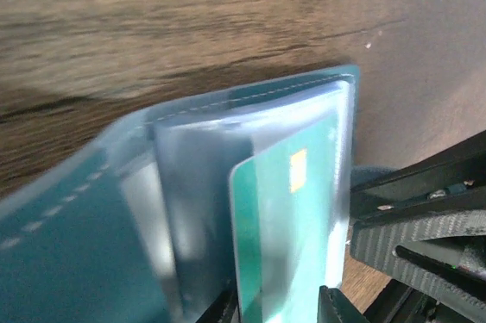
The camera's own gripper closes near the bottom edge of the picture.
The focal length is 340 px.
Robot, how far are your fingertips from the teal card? Approx. 0.034 metres
